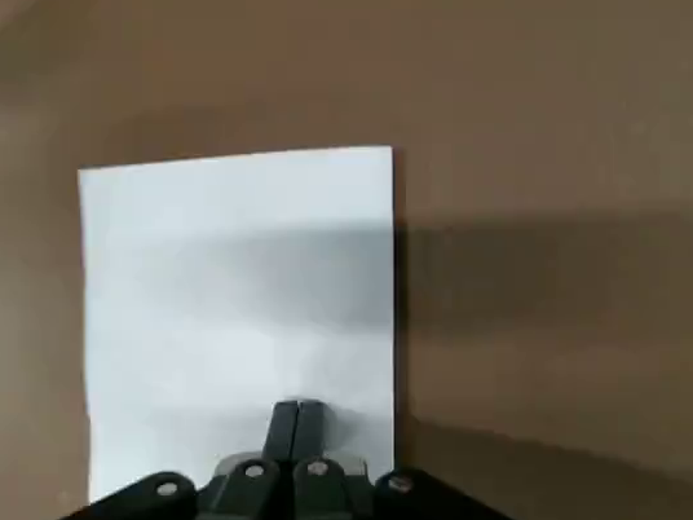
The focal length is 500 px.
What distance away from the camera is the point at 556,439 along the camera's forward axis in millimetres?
133

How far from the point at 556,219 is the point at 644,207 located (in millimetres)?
19

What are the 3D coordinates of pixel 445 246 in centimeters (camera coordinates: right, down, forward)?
(2.8, -0.4, 14.6)

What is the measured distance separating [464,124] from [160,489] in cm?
11.8

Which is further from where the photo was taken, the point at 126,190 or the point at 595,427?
the point at 126,190

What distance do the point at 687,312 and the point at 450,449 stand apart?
72 mm

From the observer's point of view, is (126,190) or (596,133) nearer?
(596,133)

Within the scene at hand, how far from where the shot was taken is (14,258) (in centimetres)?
29.1

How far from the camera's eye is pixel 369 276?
0.16 metres

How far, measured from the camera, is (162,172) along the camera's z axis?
21.0 centimetres

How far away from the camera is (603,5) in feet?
0.40

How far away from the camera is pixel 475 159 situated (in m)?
0.14

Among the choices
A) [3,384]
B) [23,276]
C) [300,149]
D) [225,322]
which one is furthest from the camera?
[3,384]

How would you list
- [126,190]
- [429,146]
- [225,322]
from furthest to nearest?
[126,190], [225,322], [429,146]

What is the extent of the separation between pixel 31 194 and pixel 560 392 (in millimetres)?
286

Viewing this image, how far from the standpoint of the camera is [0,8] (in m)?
0.28

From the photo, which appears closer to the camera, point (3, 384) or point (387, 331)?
point (387, 331)

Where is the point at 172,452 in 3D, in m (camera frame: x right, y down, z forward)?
(-0.075, 0.083, 0.215)

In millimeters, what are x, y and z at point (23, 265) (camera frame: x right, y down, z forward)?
(-190, 3, 286)

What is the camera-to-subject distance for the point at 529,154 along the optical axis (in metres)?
0.13

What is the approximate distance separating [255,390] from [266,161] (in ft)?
0.28

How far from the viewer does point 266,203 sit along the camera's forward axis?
179 millimetres
